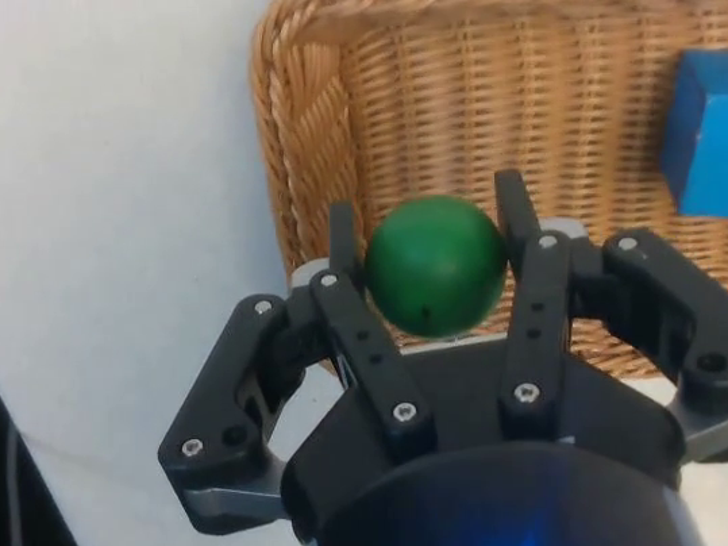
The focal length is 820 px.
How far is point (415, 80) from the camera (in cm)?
35.6
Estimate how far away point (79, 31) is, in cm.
37.5
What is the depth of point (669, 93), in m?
0.348
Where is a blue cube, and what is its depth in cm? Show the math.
Position in the image: (716, 134)
Endpoints: (711, 50), (711, 216)
Size in the image = 216 - 50 = 166 px
Actual size ≈ 6.7 cm
Distance = focal length × actual size / size in the image = 820 × 6.7 / 166 = 33.1 cm
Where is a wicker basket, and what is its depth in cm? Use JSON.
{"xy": [301, 164], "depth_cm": 33.9}
